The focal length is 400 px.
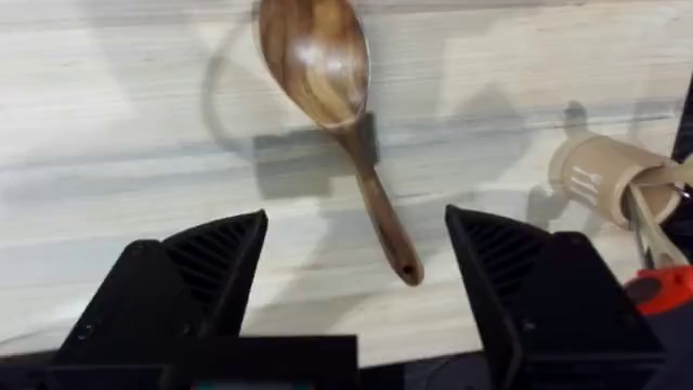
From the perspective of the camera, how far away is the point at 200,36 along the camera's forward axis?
0.263 meters

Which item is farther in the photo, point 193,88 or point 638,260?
point 638,260

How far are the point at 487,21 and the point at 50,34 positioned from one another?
0.293m

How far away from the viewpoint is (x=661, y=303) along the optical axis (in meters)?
0.250

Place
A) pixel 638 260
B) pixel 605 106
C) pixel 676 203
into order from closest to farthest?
pixel 676 203 → pixel 605 106 → pixel 638 260

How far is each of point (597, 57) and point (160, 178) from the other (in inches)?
13.60

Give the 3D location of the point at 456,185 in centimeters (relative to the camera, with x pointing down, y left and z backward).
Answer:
(-0.3, -8.7, -32.9)

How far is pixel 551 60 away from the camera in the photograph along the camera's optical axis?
11.97 inches

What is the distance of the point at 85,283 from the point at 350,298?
21.3cm

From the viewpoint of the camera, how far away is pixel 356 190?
317mm

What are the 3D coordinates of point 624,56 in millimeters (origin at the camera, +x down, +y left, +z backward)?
(-105, -215, -312)

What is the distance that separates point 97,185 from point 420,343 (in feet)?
1.012

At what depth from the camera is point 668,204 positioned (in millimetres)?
291

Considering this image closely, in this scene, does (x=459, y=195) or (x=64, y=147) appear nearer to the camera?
(x=64, y=147)

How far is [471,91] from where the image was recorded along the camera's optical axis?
304 mm

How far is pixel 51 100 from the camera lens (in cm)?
26.3

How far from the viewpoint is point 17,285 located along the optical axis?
0.303m

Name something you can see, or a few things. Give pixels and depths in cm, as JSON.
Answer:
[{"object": "beige cylinder", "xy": [596, 179], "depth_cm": 30.0}, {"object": "spoon", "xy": [330, 103], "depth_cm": 27.3}]
